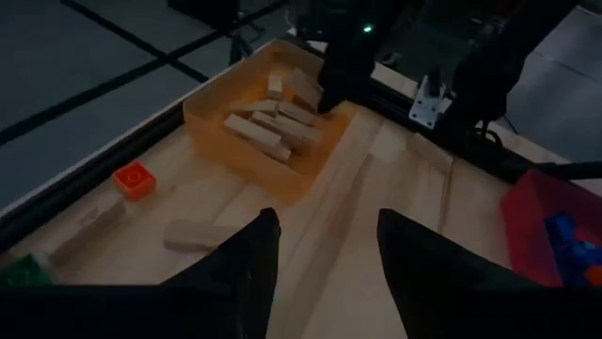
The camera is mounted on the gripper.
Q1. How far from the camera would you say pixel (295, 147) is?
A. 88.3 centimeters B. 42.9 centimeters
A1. B. 42.9 centimeters

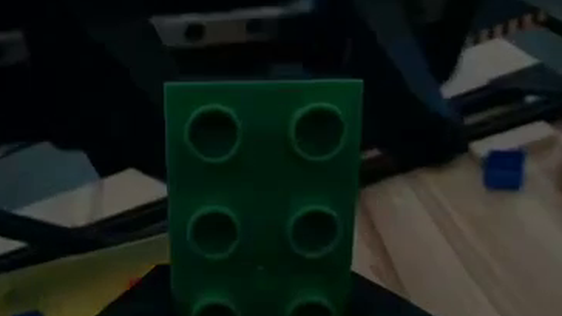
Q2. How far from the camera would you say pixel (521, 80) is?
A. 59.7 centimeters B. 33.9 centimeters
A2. A. 59.7 centimeters

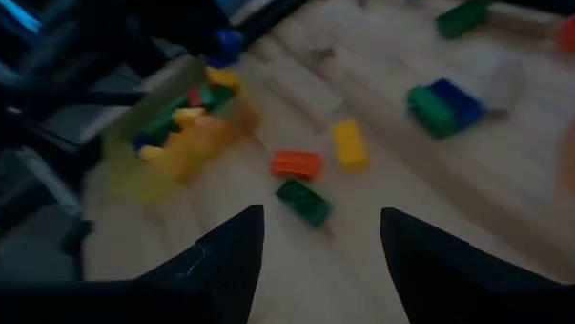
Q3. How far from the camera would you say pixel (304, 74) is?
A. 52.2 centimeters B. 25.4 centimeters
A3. A. 52.2 centimeters

